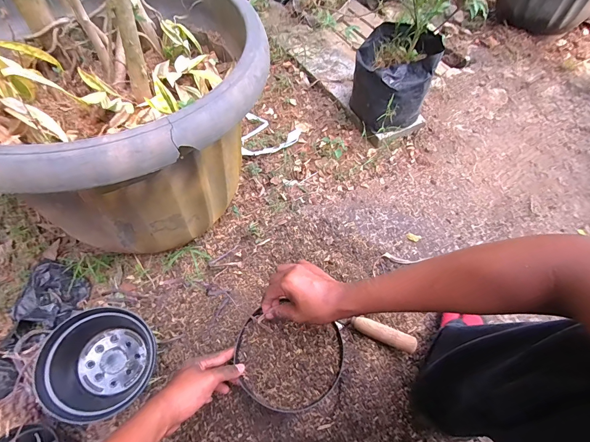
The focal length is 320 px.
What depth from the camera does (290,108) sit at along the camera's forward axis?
3.852 ft

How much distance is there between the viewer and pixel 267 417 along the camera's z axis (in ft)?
1.771

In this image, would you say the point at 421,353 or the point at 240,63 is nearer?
the point at 240,63

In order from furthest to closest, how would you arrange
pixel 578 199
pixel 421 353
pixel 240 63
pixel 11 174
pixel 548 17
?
pixel 548 17 → pixel 578 199 → pixel 421 353 → pixel 240 63 → pixel 11 174

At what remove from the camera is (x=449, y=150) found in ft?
3.477

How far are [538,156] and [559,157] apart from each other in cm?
7.2

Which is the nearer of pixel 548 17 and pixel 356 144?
pixel 356 144

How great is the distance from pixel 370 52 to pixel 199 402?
3.220 ft

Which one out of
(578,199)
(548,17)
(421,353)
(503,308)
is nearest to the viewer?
(503,308)

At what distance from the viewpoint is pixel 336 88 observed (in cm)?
119.3

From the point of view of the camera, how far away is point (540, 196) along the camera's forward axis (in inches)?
37.97

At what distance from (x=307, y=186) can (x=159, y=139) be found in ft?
1.941

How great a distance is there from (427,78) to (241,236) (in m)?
0.699

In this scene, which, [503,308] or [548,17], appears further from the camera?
[548,17]

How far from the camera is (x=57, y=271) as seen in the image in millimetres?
763

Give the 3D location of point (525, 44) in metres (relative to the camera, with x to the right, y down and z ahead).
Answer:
(1.076, -0.821, 1.478)

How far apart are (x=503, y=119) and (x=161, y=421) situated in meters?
1.363

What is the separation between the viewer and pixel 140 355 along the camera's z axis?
0.656m

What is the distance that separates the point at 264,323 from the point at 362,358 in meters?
0.214

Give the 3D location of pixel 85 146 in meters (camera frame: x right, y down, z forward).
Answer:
(-0.255, -0.090, 0.385)

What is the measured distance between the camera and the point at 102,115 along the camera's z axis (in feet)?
1.847

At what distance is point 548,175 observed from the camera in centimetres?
101.8

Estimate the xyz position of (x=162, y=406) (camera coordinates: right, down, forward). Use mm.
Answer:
(-166, 233, 395)
